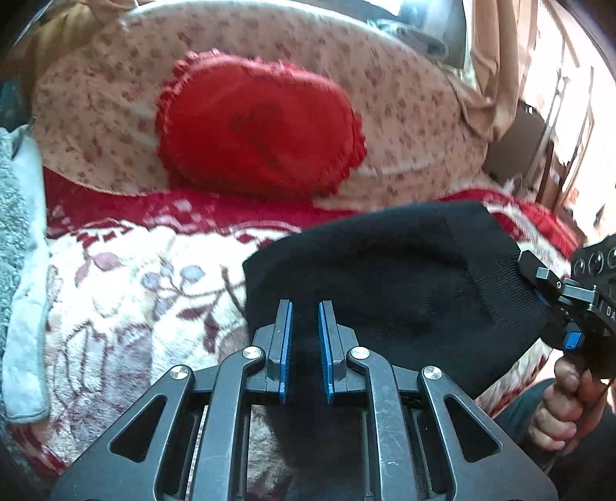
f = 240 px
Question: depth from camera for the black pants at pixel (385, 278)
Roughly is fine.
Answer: Around 6 in.

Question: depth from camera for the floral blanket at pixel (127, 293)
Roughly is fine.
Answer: Around 7 in.

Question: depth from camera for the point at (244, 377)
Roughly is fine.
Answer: Around 3 in.

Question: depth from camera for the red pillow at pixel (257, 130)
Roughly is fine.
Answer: Around 15 in.

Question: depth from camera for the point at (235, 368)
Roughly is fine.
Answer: Around 3 in.

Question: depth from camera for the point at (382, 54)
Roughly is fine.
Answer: Around 19 in.

